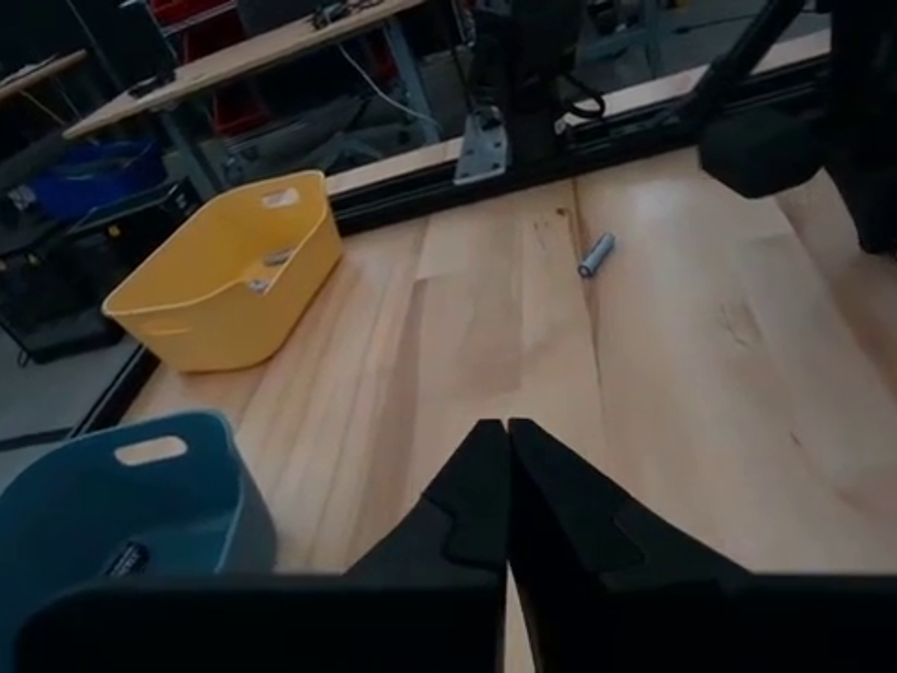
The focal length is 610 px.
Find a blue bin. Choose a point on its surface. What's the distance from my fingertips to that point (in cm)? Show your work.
Where the fingertips would meet: at (501, 448), depth ≈ 11.0 cm
Blue bin: at (107, 171), depth ≈ 297.7 cm
Ahead = object depth - fingertip depth = 297.7 - 11.0 = 286.7 cm
Right of the fingertips ≈ -168.3 cm
Down from the fingertips ≈ -86.6 cm
Distance = sqrt(ahead^2 + right^2 + down^2) = sqrt(286.7^2 + (-168.3)^2 + (-86.6)^2) = 343.5 cm
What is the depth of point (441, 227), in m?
0.566
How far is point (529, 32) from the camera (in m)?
0.471
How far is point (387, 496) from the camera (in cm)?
33.9
